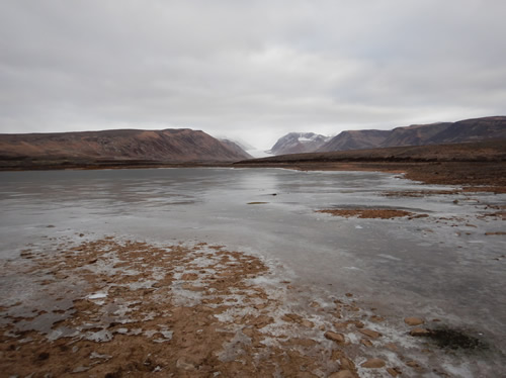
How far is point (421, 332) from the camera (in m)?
4.883
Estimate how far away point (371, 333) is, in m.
4.855
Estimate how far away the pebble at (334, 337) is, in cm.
475.8
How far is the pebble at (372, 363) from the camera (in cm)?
413.7
